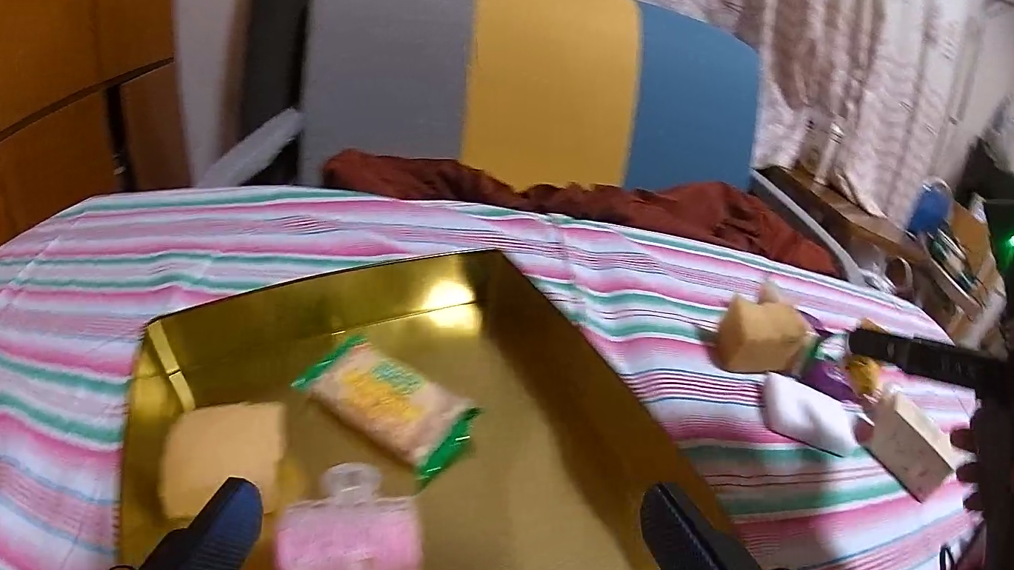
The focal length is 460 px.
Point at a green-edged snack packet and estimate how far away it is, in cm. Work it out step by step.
Location: (391, 404)
Edge pixels: (364, 436), (415, 368)
Size in the image = sqrt((415 - 364)**2 + (436 - 368)**2) = 85 px
True size ~ 5.3 cm
Distance from the camera = focal length * true size / size in the image = 460 * 5.3 / 85 = 28.7 cm
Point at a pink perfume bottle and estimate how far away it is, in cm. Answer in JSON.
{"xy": [347, 537], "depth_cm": 18.3}
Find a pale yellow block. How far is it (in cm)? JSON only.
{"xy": [224, 460], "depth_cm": 21.0}
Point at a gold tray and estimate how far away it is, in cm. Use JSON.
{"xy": [550, 482], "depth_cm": 25.6}
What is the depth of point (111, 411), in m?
0.26
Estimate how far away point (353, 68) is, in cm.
85.6
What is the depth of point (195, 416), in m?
0.23
